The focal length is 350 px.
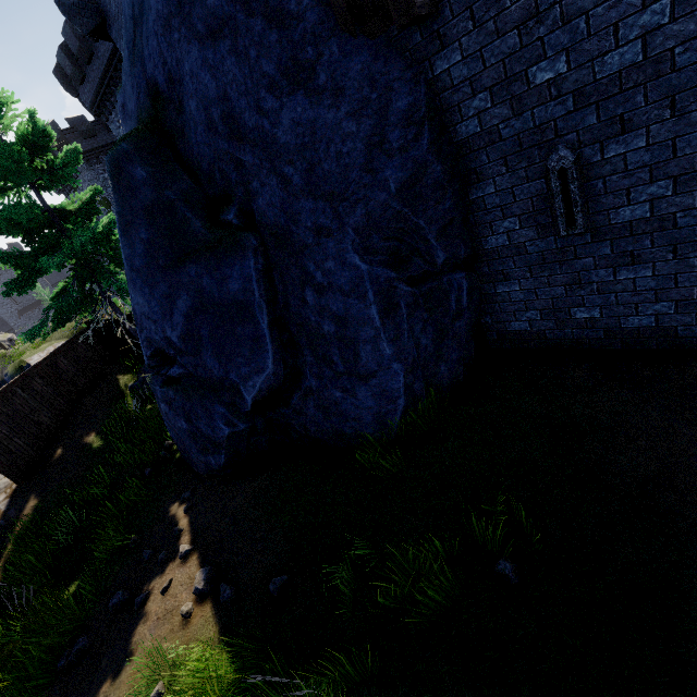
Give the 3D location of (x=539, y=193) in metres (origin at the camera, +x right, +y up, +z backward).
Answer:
(2.35, 1.91, -4.29)

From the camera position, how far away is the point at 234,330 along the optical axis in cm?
573

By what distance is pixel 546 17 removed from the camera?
333cm

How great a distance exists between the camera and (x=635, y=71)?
10.6ft

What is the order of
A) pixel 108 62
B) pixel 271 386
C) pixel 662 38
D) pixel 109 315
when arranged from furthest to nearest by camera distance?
1. pixel 108 62
2. pixel 109 315
3. pixel 271 386
4. pixel 662 38

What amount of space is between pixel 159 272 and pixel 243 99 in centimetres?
306

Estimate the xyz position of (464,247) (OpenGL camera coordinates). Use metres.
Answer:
(1.70, 1.48, -5.11)

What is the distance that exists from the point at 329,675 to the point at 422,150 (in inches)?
231

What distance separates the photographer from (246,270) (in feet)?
18.2

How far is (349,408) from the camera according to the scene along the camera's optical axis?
5672 millimetres

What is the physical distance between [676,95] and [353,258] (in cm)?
359

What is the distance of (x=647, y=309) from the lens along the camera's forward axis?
4453 millimetres

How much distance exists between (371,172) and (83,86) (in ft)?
107

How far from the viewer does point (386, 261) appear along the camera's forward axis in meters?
5.06

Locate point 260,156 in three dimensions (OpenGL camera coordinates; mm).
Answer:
(-1286, 2820, -5113)

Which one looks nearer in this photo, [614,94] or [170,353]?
[614,94]

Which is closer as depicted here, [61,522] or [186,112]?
[186,112]

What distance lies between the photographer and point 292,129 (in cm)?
478

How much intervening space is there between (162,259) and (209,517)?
452 centimetres

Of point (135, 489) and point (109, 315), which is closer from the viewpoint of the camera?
point (135, 489)

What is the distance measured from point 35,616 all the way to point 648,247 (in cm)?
1051

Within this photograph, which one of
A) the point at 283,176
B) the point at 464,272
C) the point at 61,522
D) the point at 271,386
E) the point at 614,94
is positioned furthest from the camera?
the point at 61,522

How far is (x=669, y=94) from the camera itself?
126 inches
